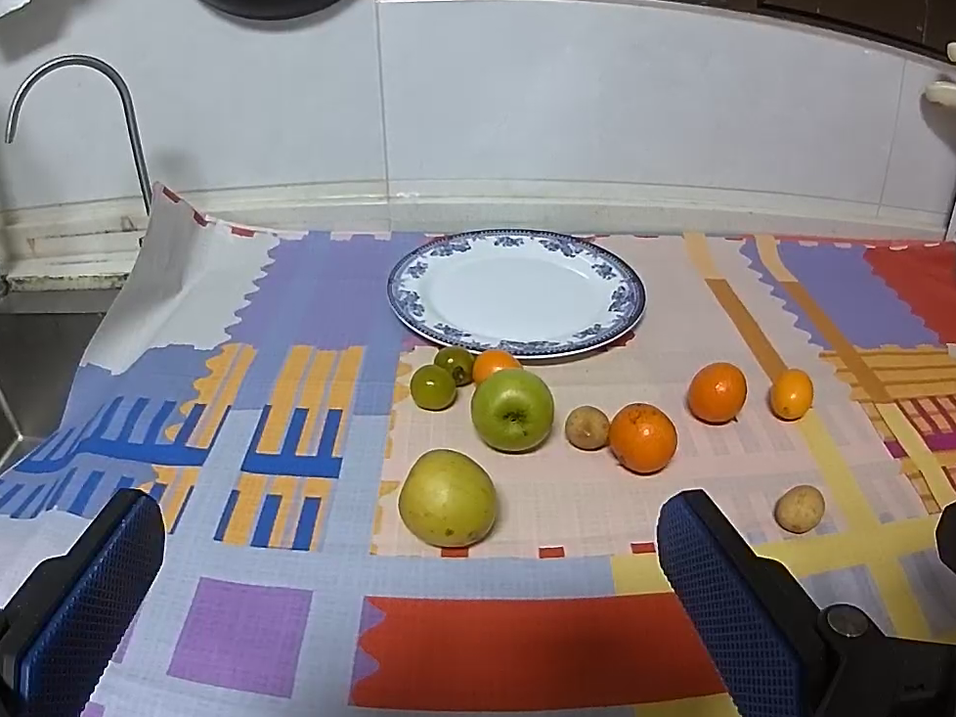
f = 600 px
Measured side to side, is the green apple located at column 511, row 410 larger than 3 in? No.
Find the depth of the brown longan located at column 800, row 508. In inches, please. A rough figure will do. 11 in.
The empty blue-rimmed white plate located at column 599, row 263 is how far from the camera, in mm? 538 mm.
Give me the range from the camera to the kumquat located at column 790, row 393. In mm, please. 346 mm.
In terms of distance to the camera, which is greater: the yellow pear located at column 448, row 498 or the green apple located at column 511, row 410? The green apple.
